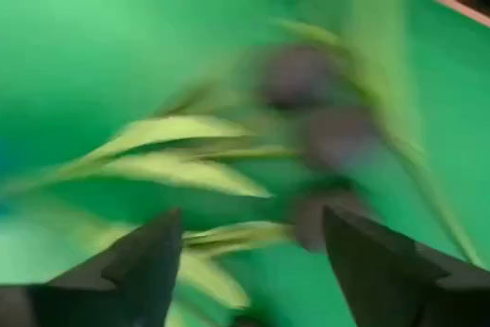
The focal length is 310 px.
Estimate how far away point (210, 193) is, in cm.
19.8
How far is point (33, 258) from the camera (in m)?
0.25
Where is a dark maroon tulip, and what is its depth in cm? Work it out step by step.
Pixel: (300, 70)
Edge pixels: (262, 77), (337, 77)
Size in pixels = 337 - 262 = 75 px
Actual size ≈ 4.3 cm
Depth = focal length · actual size / size in pixels = 310 · 4.3 / 75 = 17.8 cm
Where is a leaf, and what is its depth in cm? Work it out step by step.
Pixel: (167, 167)
Edge pixels: (182, 185), (187, 155)
Size in pixels = √((187 - 182)² + (185 - 155)²) = 30 px
Actual size ≈ 2.1 cm
Depth = focal length · actual size / size in pixels = 310 · 2.1 / 30 = 21.7 cm
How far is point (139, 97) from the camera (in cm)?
21.5
